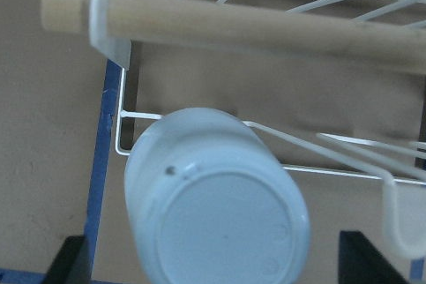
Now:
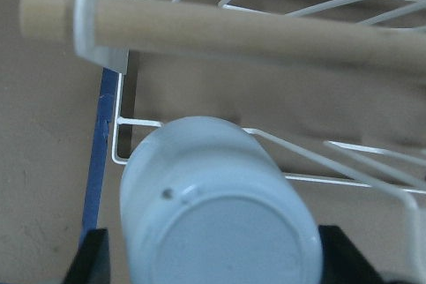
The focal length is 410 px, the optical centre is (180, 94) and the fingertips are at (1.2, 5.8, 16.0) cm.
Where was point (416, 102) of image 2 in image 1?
[405, 97]
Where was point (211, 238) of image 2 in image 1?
[210, 210]
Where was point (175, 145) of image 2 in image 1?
[176, 131]
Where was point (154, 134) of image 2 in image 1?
[156, 124]
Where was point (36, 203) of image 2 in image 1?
[43, 192]
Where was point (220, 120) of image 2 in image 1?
[217, 110]
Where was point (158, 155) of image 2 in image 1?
[161, 140]
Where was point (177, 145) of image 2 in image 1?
[178, 131]
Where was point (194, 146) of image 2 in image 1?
[194, 131]
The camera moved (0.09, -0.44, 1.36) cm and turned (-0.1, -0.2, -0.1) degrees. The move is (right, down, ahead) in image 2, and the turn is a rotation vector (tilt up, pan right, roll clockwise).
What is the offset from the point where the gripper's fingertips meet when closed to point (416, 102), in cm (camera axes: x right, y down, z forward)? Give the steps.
Same point in image 1: (405, 97)
Lens distortion: small
Without the rotation = (405, 97) rotated by (0.1, 0.2, 0.1) degrees = (407, 97)
Shift in x = 407 - 416 = -9 px, too small to triangulate
Depth by eye ≈ 28.0 cm
Right of the camera = (x - centre x) × depth / focal length = (416 - 180) × 28.0 / 410 = 16.1 cm
Down from the camera = (y - centre y) × depth / focal length = (102 - 94) × 28.0 / 410 = 0.5 cm
Offset = (right, down, depth) - fingertips = (16.1, 0.5, 28.0) - (1.2, 5.8, 16.0) = (14.9, -5.3, 12.0) cm
Between the fingers? no
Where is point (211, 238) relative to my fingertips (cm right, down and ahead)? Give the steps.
Same point in image 1: (210, 210)
Lens distortion: small
Without the rotation = (210, 210) rotated by (0.1, 0.2, 0.1) degrees = (211, 209)
Shift in y = 209 - 238 = -29 px
Pixels from centre = 209 - 94 = 115 px
Depth = (focal length × move down - pixels from centre × move ahead) / shift = (410 × (-0.44) - 115 × 1.36) / (-29) = (-180.4 - 156.4) / (-29) = -336.8 / (-29) = 11.6 cm
Right of the camera = (x - centre x) × depth / focal length = (211 - 180) × 11.6 / 410 = 0.9 cm
Down from the camera = (y - centre y) × depth / focal length = (238 - 94) × 11.6 / 410 = 4.1 cm
Offset = (right, down, depth) - fingertips = (0.9, 4.1, 11.6) - (1.2, 5.8, 16.0) = (-0.3, -1.7, -4.4) cm
Between the fingers? no
